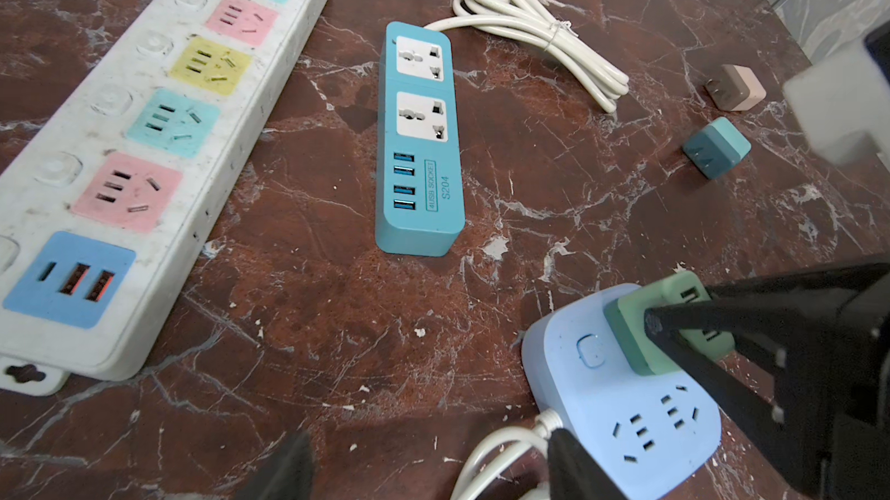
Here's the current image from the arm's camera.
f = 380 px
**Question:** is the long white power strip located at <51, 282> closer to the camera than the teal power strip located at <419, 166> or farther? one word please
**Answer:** closer

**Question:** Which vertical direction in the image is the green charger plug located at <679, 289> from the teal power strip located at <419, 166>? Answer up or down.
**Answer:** down

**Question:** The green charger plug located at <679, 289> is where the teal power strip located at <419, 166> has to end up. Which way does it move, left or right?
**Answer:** right

